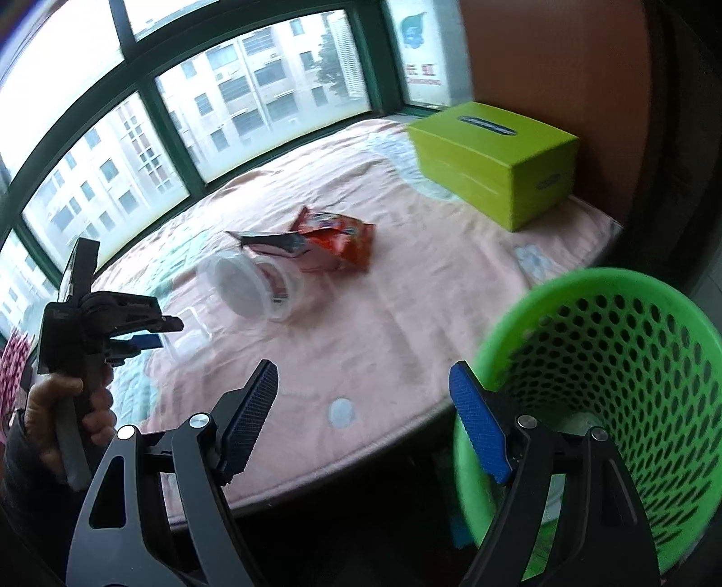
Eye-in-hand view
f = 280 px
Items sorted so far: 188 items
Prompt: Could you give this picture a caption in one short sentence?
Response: Black grippers hover near a cloth-covered surface by a wide window.

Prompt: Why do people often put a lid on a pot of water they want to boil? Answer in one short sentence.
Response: A lid traps heat, so the water boils faster.

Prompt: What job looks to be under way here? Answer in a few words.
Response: Possibly tidying items with a gripper

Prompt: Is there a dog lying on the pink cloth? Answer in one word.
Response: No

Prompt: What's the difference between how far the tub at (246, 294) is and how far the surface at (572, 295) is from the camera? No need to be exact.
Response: In this image, the tub at (246, 294) is behind the surface at (572, 295) by roughly 7 centimetres.

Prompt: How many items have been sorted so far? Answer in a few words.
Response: 188 items

